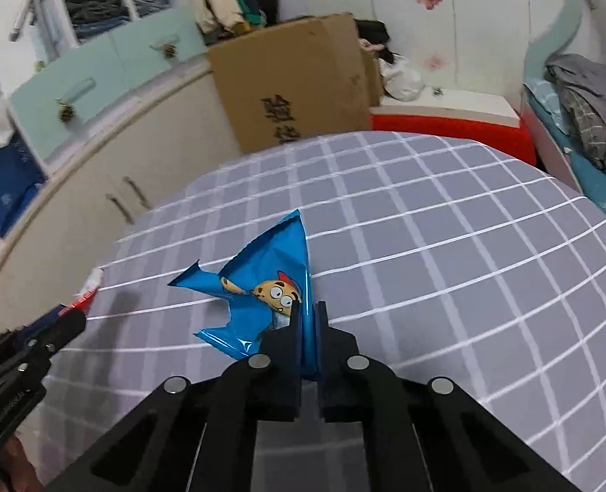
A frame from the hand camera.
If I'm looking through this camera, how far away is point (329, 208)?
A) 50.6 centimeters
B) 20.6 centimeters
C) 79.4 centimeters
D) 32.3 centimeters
B
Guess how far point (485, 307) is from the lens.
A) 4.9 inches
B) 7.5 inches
A
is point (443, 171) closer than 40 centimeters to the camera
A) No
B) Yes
B
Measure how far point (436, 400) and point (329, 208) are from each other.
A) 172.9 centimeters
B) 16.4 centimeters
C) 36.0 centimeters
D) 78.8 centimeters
B
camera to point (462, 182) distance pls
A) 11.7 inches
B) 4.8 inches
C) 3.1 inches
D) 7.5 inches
D
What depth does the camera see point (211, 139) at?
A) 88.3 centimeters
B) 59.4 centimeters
A
